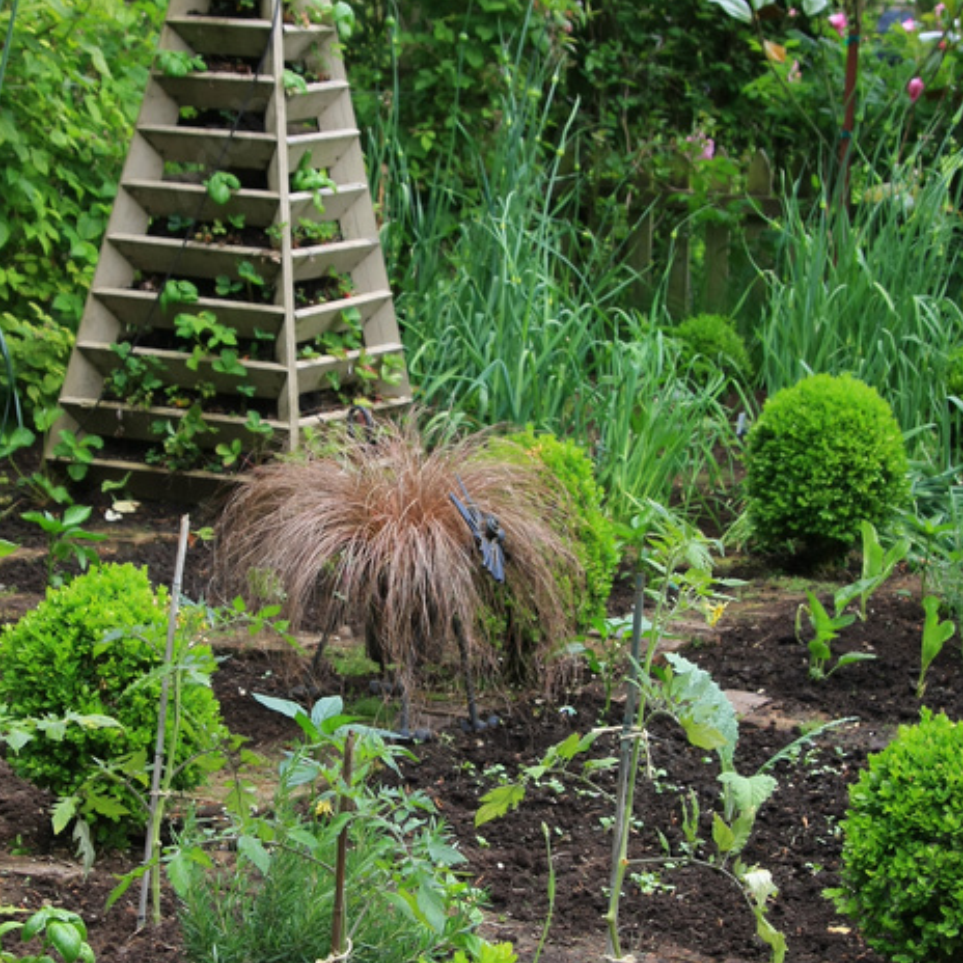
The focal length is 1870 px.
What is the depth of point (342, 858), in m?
2.275
